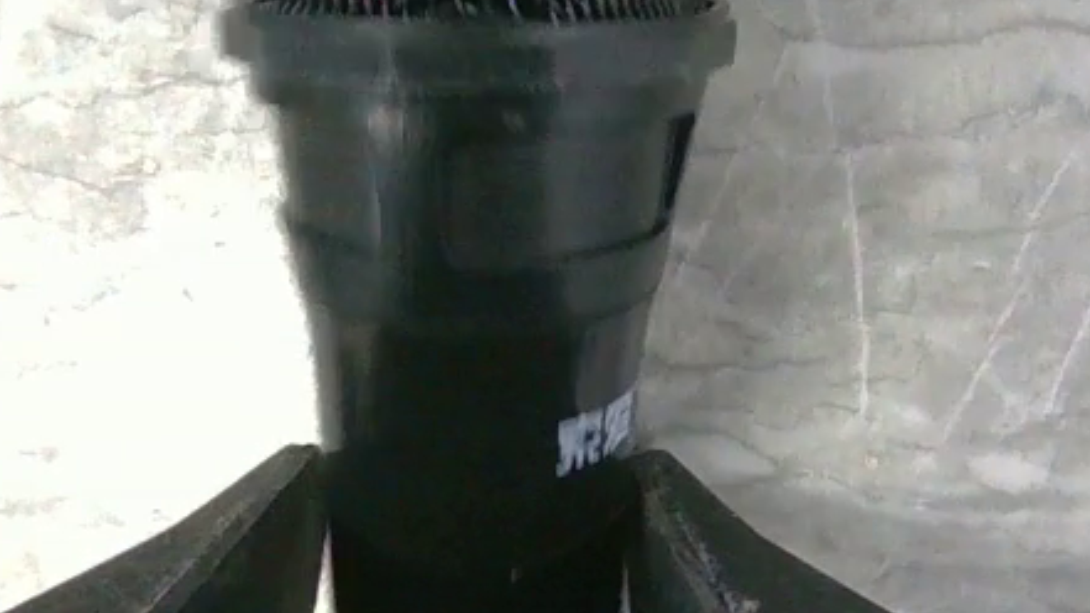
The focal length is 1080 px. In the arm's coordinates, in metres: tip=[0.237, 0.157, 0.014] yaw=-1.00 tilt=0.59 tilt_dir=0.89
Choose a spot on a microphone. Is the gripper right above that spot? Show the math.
Microphone: pixel (478, 33)
Spot straight below the gripper: (474, 470)
Gap right in the picture ≈ 0.009 m
Gap up in the picture ≈ 0.060 m
Picture right, in the arm's axes = (cos(yaw), sin(yaw)) = (cos(-1.00), sin(-1.00)) = (0.540, -0.841)
Picture up, in the arm's axes = (-sin(yaw), cos(yaw)) = (0.841, 0.540)
Move = gap right × picture right + gap up × picture up = 0.009 × (0.540, -0.841) + 0.060 × (0.841, 0.540) = (0.055, 0.025) m
New position = tip + move = (0.237, 0.157) + (0.055, 0.025) = (0.292, 0.182) m
Distance to move = √(0.055² + 0.025²) = 0.060 m
Lined up (within 0.02 m)? 0.060 ≥ 0.02, so no
